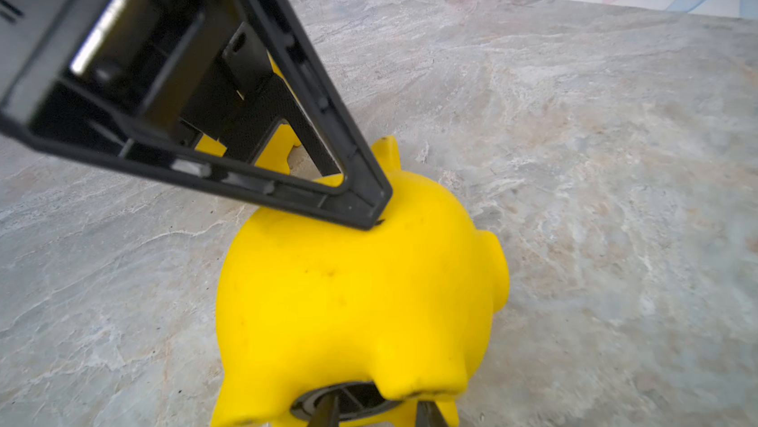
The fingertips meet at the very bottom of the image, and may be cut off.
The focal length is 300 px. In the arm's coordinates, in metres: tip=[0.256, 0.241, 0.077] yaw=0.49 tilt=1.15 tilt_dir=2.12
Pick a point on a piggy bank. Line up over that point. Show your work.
Piggy bank: pixel (355, 312)
Going straight down, the gripper lands at: (382, 413)
Offset right in the picture ≈ -0.004 m
Offset up in the picture ≈ 0.019 m
Picture right, in the arm's axes = (cos(yaw), sin(yaw)) = (cos(0.49), sin(0.49)) = (0.882, 0.471)
Picture up, in the arm's axes = (-sin(yaw), cos(yaw)) = (-0.471, 0.882)
Move = offset right × picture right + offset up × picture up = -0.004 × (0.882, 0.471) + 0.019 × (-0.471, 0.882) = (-0.012, 0.015) m
Goal = tip + move = (0.256, 0.241) + (-0.012, 0.015) = (0.244, 0.256) m
Length of the move = √((-0.012)² + 0.015²) = 0.019 m
Lined up before moving (within 0.02 m)? 0.019 < 0.02, so yes
